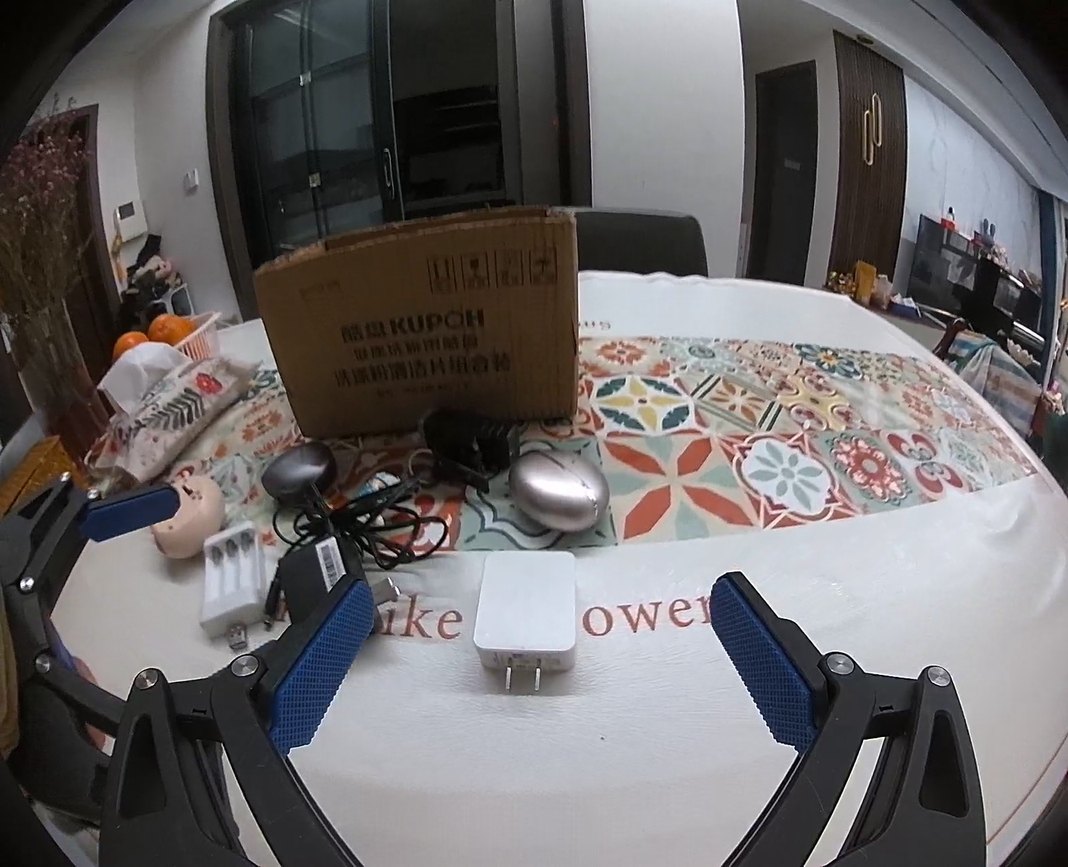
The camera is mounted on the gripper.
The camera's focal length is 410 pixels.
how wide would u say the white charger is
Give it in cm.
Approximately 4.3 centimetres.
